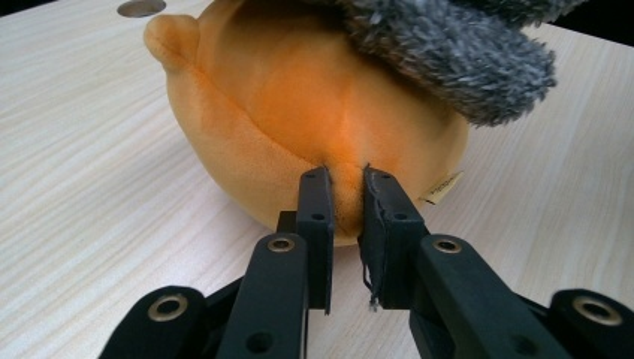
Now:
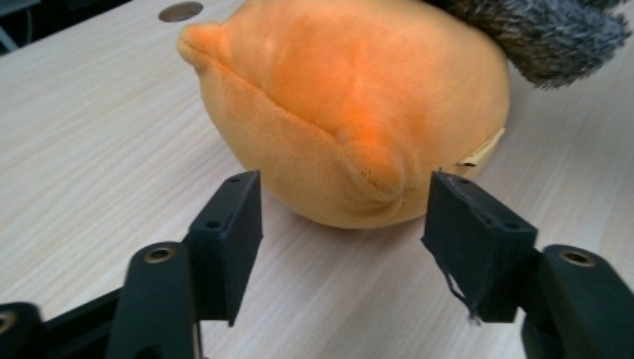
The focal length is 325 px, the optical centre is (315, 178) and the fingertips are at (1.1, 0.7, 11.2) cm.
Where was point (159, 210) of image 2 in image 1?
[109, 210]
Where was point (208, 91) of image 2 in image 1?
[179, 96]
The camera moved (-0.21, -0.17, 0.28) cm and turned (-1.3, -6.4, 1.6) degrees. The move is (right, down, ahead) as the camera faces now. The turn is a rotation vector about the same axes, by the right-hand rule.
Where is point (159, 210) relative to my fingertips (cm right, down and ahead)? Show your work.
Match in image 1: (109, 210)
Lens distortion: small
Corrected for the turn = (109, 210) rotated by (1.3, 6.4, -1.6) degrees = (158, 206)
Shift in y = 206 − 210 = -4 px, too small to triangulate
Estimated depth ≈ 18.7 cm
Right of the camera = (x − centre x) × depth / focal length = (159 − 315) × 18.7 / 325 = -9.0 cm
Down from the camera = (y − centre y) × depth / focal length = (210 − 178) × 18.7 / 325 = 1.8 cm
From the fingertips = (right, down, depth) − fingertips = (-9.0, 1.8, 18.7) − (1.1, 0.7, 11.2) = (-10.1, 1.1, 7.5) cm
Between the fingers? no
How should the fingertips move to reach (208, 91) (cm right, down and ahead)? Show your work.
Match in image 1: (179, 96)
Lens distortion: small
Corrected for the turn = (179, 96) rotated by (1.3, 6.4, -1.6) degrees = (217, 95)
Shift in x = 217 − 208 = 9 px, too small to triangulate
Estimated depth ≈ 12.3 cm
Right of the camera = (x − centre x) × depth / focal length = (208 − 315) × 12.3 / 325 = -4.0 cm
Down from the camera = (y − centre y) × depth / focal length = (91 − 178) × 12.3 / 325 = -3.3 cm
From the fingertips = (right, down, depth) − fingertips = (-4.0, -3.3, 12.3) − (1.1, 0.7, 11.2) = (-5.1, -4.0, 1.1) cm
Between the fingers? no
